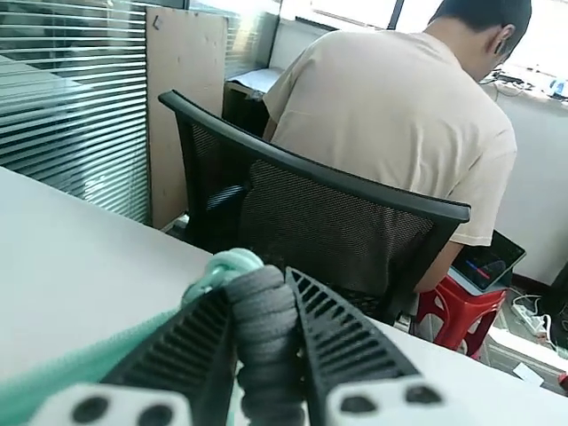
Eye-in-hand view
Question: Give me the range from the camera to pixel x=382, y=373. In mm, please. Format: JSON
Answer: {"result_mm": 87}

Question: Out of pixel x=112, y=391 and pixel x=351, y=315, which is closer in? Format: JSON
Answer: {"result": "pixel x=112, y=391"}

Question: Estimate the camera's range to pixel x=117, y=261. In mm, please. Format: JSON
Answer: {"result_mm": 560}

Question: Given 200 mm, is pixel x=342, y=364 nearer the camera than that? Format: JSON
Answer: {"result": true}

